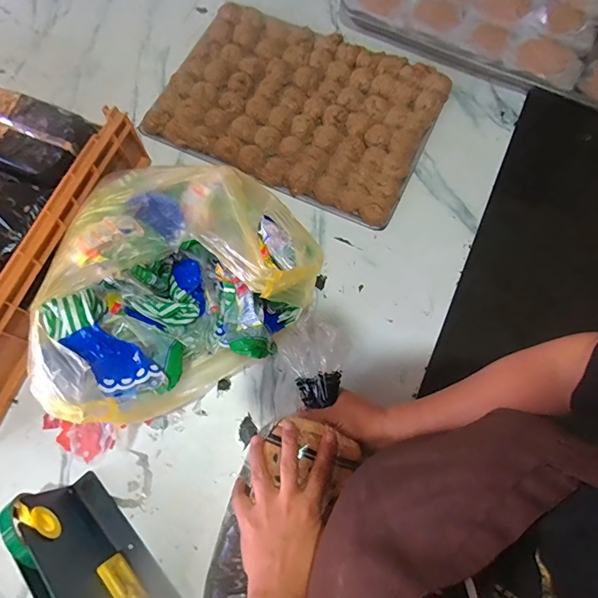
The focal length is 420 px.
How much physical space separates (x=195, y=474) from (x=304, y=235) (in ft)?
1.108

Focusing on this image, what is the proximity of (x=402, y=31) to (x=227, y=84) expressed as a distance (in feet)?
1.052

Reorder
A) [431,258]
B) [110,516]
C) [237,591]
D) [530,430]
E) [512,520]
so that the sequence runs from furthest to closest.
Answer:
[431,258] → [110,516] → [237,591] → [530,430] → [512,520]

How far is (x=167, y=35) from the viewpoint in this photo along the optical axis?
0.786 meters

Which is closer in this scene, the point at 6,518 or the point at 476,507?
the point at 476,507

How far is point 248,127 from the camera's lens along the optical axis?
2.280 ft

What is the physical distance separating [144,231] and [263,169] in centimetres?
27.2

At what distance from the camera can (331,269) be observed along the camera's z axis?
632 mm

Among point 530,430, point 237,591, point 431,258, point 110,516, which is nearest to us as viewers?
point 530,430

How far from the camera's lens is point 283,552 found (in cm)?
39.7

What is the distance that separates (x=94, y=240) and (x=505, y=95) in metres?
0.686

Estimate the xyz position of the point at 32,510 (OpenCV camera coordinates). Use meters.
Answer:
(-0.280, 0.222, 0.443)

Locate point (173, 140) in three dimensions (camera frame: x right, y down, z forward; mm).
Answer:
(-208, -263, 698)

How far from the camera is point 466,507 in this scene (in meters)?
0.236

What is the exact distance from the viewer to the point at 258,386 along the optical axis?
583 mm

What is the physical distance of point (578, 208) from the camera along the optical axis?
1097 millimetres

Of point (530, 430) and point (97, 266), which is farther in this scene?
point (97, 266)

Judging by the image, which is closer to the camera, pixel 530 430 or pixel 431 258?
pixel 530 430

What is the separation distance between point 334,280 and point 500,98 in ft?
1.420

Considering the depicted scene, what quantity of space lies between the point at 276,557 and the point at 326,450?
11.0cm

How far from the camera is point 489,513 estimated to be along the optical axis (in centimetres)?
22.5

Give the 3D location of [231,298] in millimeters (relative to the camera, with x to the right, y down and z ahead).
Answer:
(-80, 0, 499)

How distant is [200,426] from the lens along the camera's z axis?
22.23 inches
